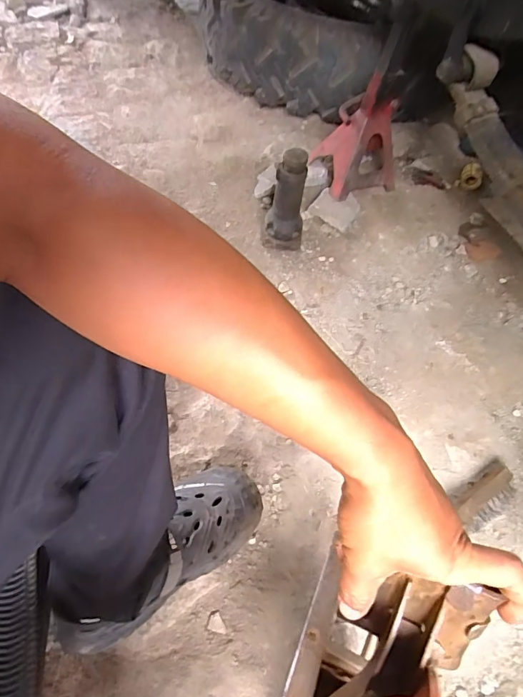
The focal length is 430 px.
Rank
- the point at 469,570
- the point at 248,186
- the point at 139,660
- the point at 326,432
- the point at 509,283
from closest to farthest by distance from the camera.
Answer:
1. the point at 326,432
2. the point at 469,570
3. the point at 139,660
4. the point at 509,283
5. the point at 248,186

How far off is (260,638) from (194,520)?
167 millimetres

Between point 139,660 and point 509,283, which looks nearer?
point 139,660

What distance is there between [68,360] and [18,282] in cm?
4.6

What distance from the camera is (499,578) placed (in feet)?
0.84

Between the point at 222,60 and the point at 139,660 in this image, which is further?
the point at 222,60

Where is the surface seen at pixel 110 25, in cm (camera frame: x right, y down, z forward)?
(-48.2, -103.2, 137.2)

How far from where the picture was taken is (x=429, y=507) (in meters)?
0.24

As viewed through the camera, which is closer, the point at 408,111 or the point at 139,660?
the point at 139,660

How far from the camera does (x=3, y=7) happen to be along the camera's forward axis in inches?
54.25

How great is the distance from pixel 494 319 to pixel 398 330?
0.651ft

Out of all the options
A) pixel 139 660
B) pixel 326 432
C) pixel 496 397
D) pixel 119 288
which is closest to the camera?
pixel 119 288

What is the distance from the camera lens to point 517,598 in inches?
10.15

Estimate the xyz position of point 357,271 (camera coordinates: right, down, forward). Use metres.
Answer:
(0.205, -0.166, 0.919)

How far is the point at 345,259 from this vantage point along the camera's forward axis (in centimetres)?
93.7

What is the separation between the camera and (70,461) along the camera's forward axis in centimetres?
24.8

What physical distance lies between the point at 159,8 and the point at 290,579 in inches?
72.93

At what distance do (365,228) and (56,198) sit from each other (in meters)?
0.89

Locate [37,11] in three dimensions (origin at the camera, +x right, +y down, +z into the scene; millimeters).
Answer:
(-732, -1100, 1404)

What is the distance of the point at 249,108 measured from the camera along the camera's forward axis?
1249 mm

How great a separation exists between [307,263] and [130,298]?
2.524 ft

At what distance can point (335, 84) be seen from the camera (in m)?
1.09

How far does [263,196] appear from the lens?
1014 mm
